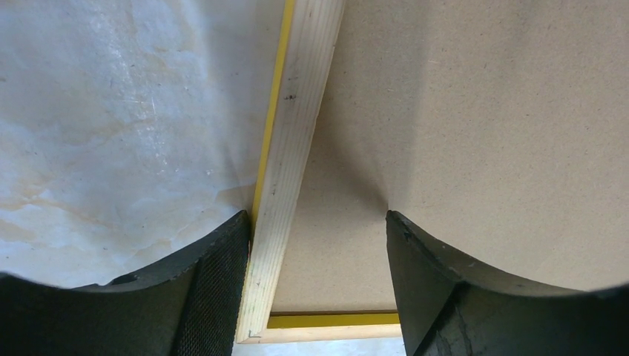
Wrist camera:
Range to the spot at pixel <554, 263>? Report lengths in centimetres. Answer in a sentence.
The spot at pixel <554, 263> sits 21.0 cm from the camera.
How far is the spot at pixel <593, 165> away from the spot at pixel <321, 218>? Report lengths in centimetres. Answer in a sentence.
The spot at pixel <321, 218> lies at a distance from the spot at pixel <593, 165> of about 14.8 cm.
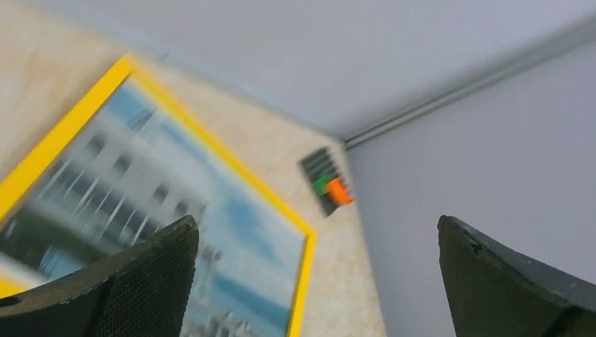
Range to the spot at pixel <487, 85>? Report lengths in centimetres. Answer in a sentence.
The spot at pixel <487, 85> sits 89.4 cm from the camera.
How far is the spot at pixel <389, 25> away from the spot at pixel <507, 37>? Report lengths in centimetres. Answer in a sentence.
The spot at pixel <507, 37> lies at a distance from the spot at pixel <389, 25> of about 28.2 cm.
